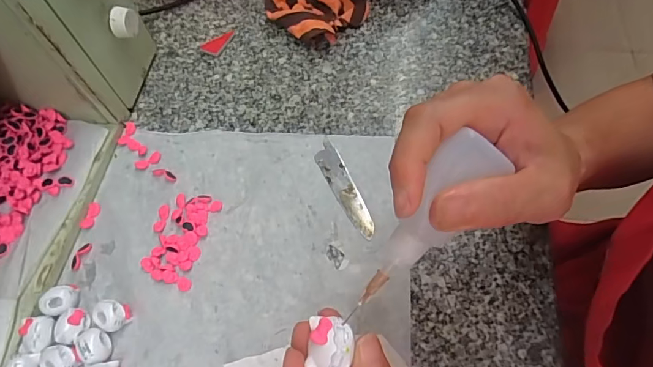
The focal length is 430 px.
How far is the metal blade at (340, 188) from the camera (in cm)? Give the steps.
Endpoints: (322, 142), (374, 234)
Actual span ≈ 9.3 cm
Span in pixels = √((374 - 322)² + (234 - 142)²) = 106 px
Distance = focal length × actual span / span in pixels = 430 × 9.3 / 106 = 37.7 cm
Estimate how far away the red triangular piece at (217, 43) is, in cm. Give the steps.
Endpoints: (200, 49), (234, 31)
Actual span ≈ 4.2 cm
Span in pixels = √((234 - 200)² + (49 - 31)²) = 38 px
Distance = focal length × actual span / span in pixels = 430 × 4.2 / 38 = 47.5 cm
